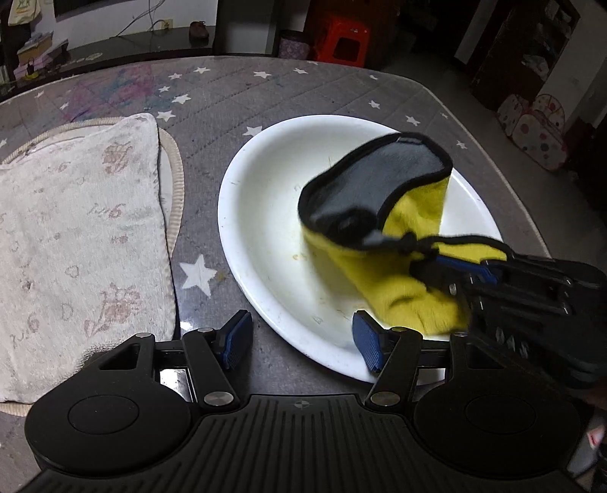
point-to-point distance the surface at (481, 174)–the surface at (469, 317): 28.9 cm
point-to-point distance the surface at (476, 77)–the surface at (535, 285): 408.2 cm
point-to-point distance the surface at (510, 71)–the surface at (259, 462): 398.9 cm
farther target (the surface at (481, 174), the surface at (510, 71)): The surface at (510, 71)
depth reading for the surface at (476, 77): 271.9 cm
